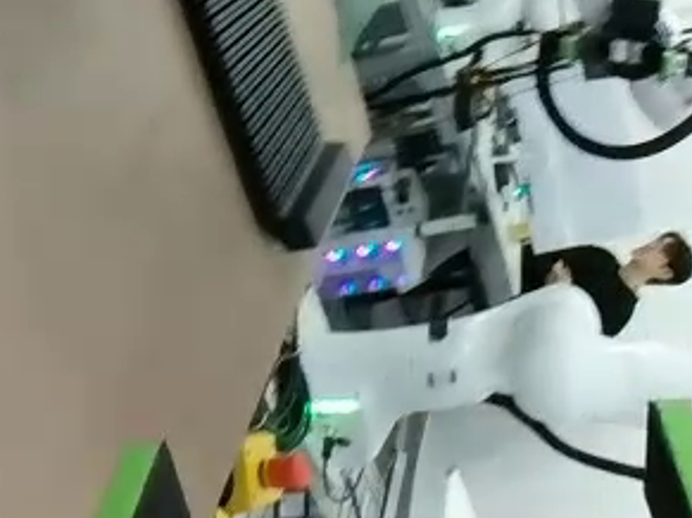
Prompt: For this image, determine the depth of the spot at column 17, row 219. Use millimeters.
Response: 451 millimeters.

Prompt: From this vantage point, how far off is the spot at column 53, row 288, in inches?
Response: 18.6 inches.

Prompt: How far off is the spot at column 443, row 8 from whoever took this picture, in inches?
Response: 104.8 inches.

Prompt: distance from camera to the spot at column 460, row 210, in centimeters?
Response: 296.4 centimeters.

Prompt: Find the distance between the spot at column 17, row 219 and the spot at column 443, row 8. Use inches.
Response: 94.3 inches.

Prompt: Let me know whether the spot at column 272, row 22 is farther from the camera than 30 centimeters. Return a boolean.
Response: True

